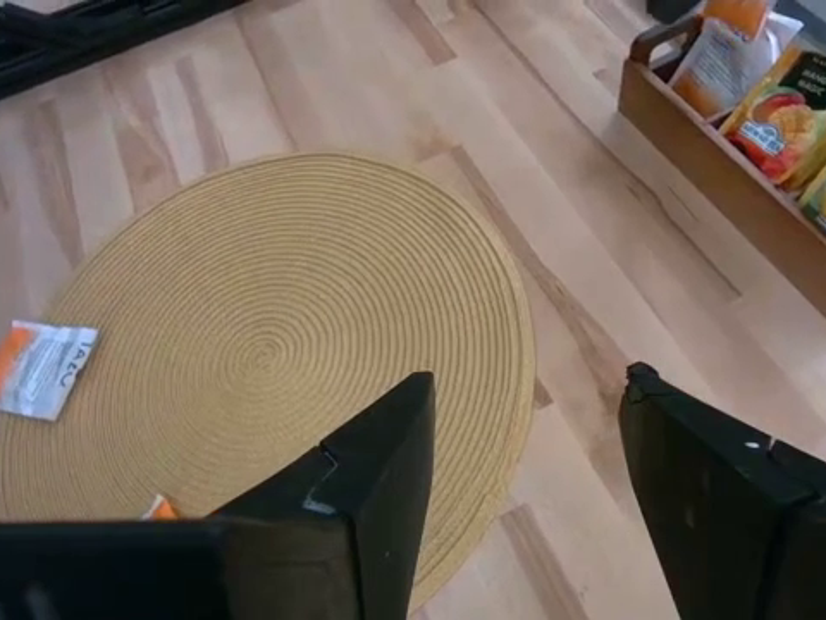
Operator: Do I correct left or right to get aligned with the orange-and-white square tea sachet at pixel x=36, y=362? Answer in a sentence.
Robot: In this image, the orange-and-white square tea sachet at pixel x=36, y=362 sits on the gripper's left.
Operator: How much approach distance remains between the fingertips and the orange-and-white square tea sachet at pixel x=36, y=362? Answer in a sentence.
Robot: Measured along the approach axis, the fingertips are short of the orange-and-white square tea sachet at pixel x=36, y=362 by 10.0 inches.
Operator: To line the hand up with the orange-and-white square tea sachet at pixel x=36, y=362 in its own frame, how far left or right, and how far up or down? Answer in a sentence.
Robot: The in-plane displacement from the gripper axis to the orange-and-white square tea sachet at pixel x=36, y=362 amounts to 12.8 inches to the left and 4.7 inches down.
